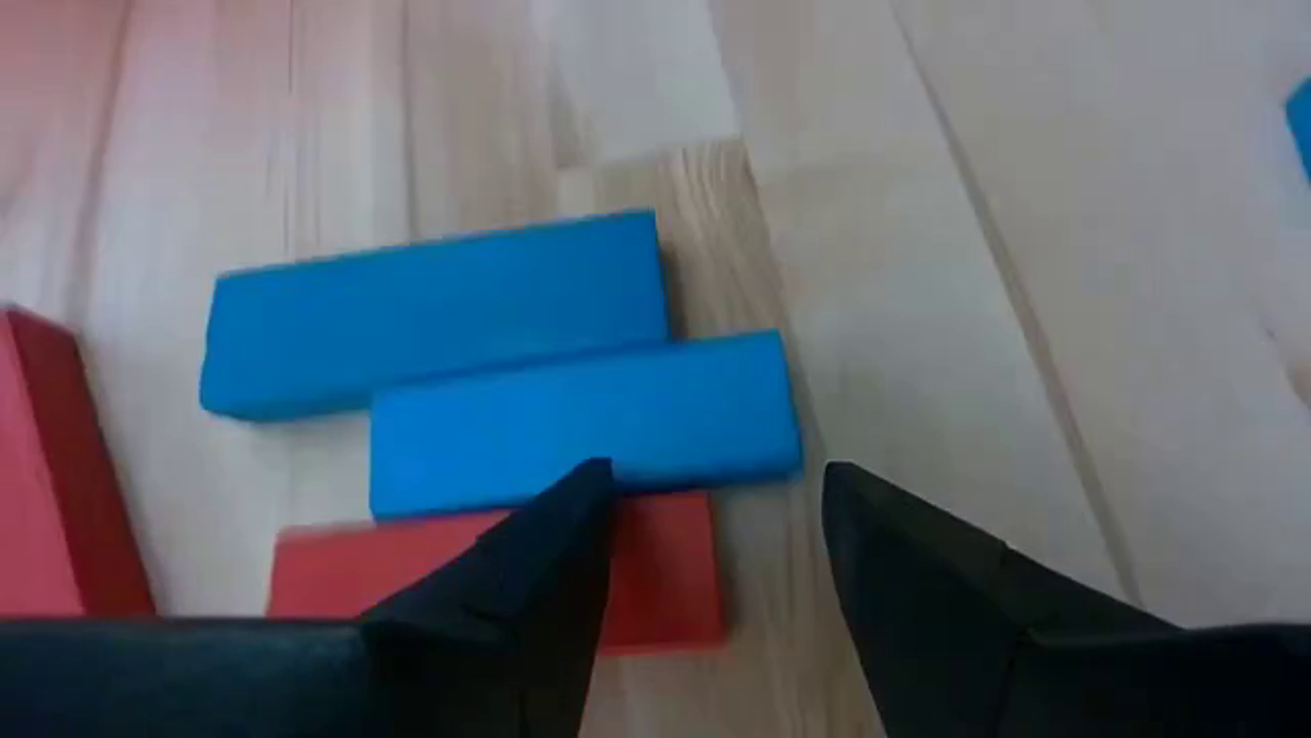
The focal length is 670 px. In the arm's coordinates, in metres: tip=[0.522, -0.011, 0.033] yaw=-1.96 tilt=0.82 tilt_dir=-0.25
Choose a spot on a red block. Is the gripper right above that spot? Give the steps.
Red block: pixel (677, 572)
Going straight down, the gripper lands at: (724, 496)
Error right in the picture ~ -0.008 m
Error up in the picture ~ -0.012 m
Picture right, in the arm's axes = (cos(yaw), sin(yaw)) = (cos(-1.96), sin(-1.96)) = (-0.379, -0.925)
Picture up, in the arm's axes = (-sin(yaw), cos(yaw)) = (0.925, -0.379)
Move = error right * picture right + error up * picture up = -0.008 * (-0.379, -0.925) + (-0.012) * (0.925, -0.379) = (-0.008, 0.012) m
Goal = tip + move = (0.522, -0.011) + (-0.008, 0.012) = (0.514, 0.001) m
Distance to move = sqrt((-0.008)**2 + 0.012**2) = 0.014 m
Lined up (within 0.02 m)? 0.014 < 0.02, so yes
